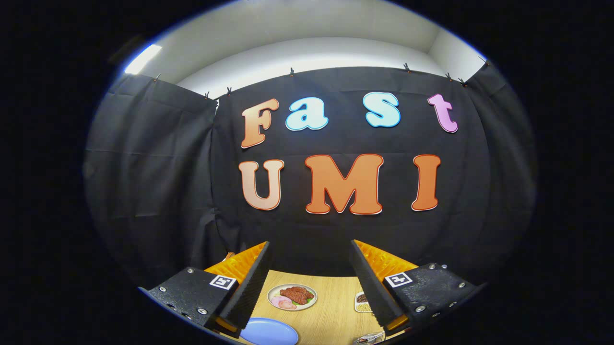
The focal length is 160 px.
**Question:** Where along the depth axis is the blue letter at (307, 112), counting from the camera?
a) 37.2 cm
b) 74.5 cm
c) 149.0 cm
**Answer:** b)

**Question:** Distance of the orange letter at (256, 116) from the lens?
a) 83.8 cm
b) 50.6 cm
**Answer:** a)

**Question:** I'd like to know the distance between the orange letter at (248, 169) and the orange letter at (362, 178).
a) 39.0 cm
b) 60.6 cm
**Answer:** b)

